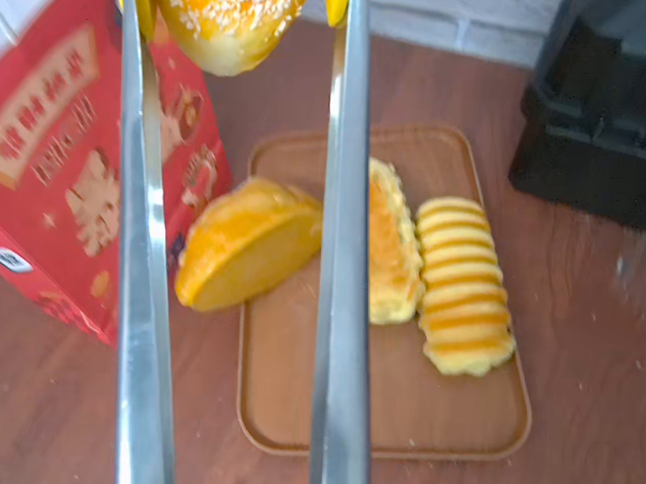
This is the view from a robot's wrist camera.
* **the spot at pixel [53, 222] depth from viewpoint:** 0.281 m
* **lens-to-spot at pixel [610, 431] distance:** 0.389 m
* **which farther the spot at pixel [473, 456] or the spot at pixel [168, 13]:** the spot at pixel [473, 456]
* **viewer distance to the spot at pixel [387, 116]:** 0.555 m
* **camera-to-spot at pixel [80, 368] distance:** 0.405 m
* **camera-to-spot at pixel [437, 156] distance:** 0.522 m
